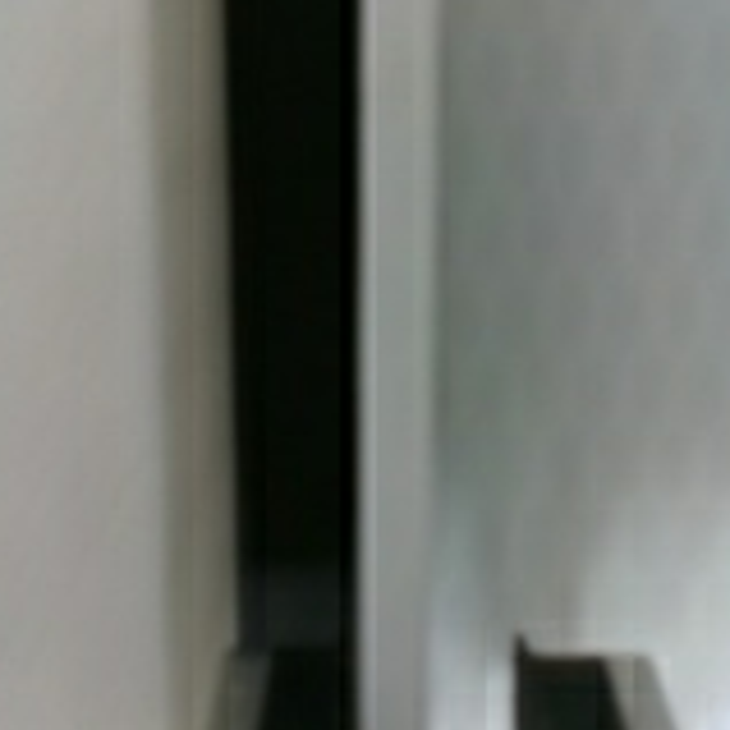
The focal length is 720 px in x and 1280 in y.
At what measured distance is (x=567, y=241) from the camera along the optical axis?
0.09 metres

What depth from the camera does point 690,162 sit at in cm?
9.2

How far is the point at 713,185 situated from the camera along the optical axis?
0.09 metres

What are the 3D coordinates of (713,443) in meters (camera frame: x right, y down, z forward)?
(0.047, 0.006, 0.096)

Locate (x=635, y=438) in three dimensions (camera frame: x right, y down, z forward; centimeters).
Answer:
(3.6, 0.6, 9.7)

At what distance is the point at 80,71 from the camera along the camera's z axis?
68 mm

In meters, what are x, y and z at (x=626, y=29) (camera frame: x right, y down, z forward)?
(0.033, -0.024, 0.090)

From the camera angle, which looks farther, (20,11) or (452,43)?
(452,43)

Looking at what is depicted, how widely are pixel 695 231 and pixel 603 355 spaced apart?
0.01 m

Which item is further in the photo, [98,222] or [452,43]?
[452,43]

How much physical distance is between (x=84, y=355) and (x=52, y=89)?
0.047 feet

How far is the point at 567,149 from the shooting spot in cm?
9.2

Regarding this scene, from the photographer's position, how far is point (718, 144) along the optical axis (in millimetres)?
91

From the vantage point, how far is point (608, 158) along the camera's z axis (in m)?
0.09

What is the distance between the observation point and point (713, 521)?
0.10 meters

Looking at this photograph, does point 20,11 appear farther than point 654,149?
No

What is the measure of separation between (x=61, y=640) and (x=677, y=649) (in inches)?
3.07

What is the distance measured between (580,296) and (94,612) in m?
0.06

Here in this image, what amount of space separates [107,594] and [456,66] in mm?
54

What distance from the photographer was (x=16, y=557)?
2.86 inches

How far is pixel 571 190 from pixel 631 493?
0.082 feet
